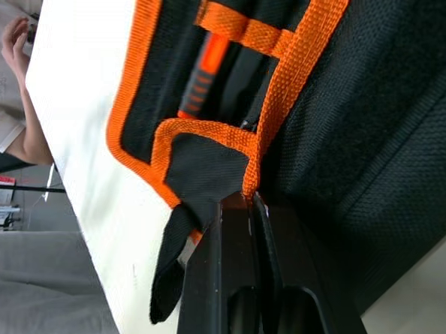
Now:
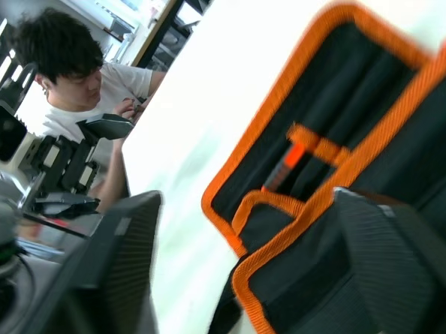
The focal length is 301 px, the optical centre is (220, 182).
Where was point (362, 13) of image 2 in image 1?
out of view
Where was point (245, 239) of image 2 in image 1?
[173, 185]
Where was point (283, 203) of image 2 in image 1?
[211, 132]
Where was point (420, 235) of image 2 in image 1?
on the gripper
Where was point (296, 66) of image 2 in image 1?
out of view
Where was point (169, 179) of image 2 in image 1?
[79, 114]
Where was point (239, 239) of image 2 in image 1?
[166, 184]
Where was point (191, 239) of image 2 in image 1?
[118, 186]
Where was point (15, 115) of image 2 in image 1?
out of view
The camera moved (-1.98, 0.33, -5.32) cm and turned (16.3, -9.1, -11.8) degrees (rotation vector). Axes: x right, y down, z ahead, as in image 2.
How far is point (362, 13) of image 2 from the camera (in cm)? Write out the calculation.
Match in image 1: out of view, so can't triangulate
Depth by eye ~ 15.9 cm
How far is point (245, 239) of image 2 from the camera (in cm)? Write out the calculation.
Match in image 1: (173, 185)
Lens distortion: small
With the camera's turn undone = (173, 185) rotated by (-16.3, 9.1, 11.8) degrees = (212, 267)
Shift in x = 212 - 245 = -33 px
Pixels from centre = 212 - 220 = -8 px
Depth = (focal length * move right - pixels from centre * move ahead) / shift = (301 * (-1.98) - (-8) * (-5.32)) / (-33) = (-595.98 - 42.56) / (-33) = -638.54 / (-33) = 19.3 cm
